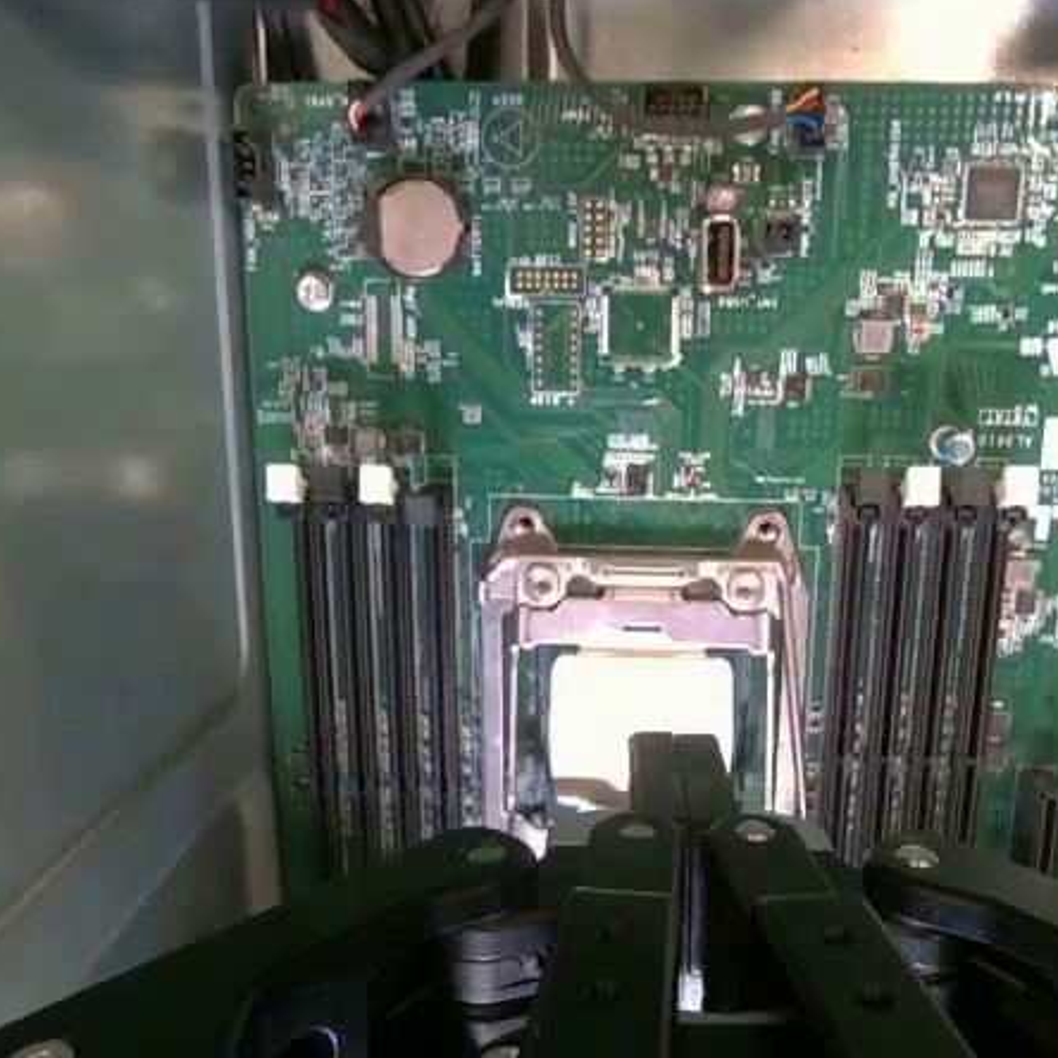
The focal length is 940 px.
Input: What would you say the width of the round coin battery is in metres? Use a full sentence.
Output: The real-world width of the round coin battery is close to 0.018 metres.
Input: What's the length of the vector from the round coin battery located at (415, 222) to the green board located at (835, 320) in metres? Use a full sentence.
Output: Measured point to point, the round coin battery and the green board are 0.092 metres apart.
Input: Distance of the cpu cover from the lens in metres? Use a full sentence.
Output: Measured from the camera, the cpu cover is 0.213 metres away.
